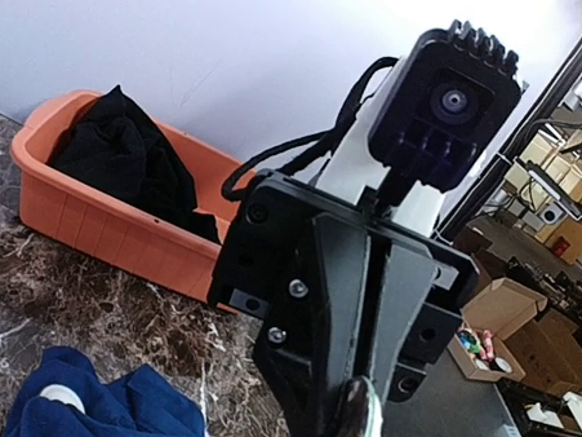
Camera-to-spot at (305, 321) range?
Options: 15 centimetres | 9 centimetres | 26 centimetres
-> 15 centimetres
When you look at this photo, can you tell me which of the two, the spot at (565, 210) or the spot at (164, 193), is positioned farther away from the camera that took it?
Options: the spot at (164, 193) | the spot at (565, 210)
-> the spot at (565, 210)
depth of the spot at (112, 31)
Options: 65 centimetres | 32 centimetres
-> 65 centimetres
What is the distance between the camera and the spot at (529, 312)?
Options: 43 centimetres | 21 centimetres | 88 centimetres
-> 88 centimetres
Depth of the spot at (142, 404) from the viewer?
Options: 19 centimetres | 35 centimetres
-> 35 centimetres
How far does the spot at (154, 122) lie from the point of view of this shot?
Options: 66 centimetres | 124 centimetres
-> 66 centimetres
